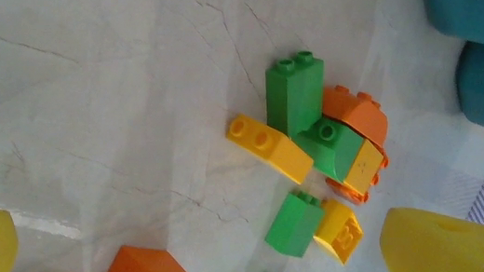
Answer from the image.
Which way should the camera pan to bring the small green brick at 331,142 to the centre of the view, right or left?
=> Right.
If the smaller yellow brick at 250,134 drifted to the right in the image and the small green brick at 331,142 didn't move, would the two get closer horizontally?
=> Yes.
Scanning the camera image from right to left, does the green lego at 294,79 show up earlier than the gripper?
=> Yes.
